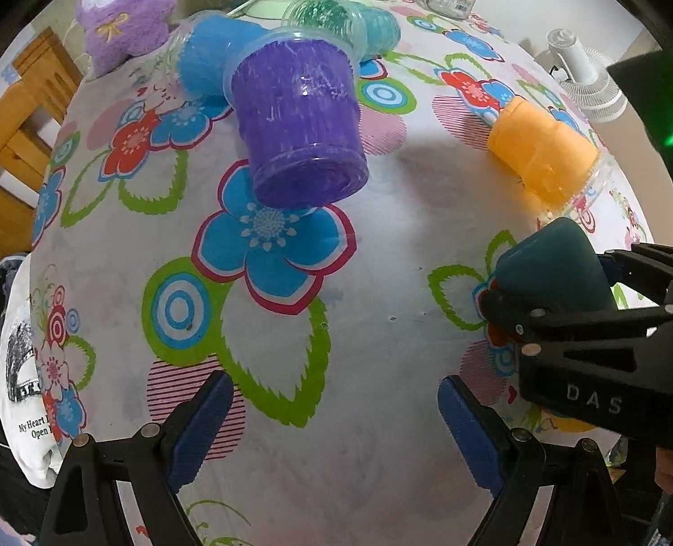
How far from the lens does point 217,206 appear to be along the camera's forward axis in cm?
14.4

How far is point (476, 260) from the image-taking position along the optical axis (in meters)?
0.147

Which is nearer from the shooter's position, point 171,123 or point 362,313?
point 362,313

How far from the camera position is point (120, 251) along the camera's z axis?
0.435ft

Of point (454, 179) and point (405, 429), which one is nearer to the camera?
point (405, 429)

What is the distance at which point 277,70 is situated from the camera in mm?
96

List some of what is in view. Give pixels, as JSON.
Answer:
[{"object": "plush toy", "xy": [120, 20]}]

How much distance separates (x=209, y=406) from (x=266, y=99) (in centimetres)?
12.5

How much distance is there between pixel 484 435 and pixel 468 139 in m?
0.196

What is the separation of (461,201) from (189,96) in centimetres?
21.6

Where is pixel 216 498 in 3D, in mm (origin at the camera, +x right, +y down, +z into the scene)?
(-65, 119, 100)

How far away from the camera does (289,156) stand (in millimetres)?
100

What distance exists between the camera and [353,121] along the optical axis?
0.109 meters

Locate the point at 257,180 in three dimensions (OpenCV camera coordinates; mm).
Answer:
(-33, -39, 107)

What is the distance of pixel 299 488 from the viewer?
0.350ft

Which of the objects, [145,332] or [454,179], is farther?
[454,179]

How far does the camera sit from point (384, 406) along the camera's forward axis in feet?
0.400

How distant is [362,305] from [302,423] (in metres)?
0.065
